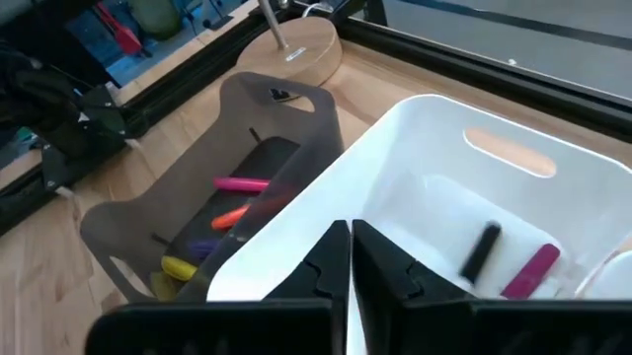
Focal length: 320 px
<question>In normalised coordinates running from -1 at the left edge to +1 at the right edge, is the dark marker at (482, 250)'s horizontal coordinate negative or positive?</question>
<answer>positive</answer>
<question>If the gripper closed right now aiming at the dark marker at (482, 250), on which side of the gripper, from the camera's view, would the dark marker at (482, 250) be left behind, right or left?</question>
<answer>right</answer>
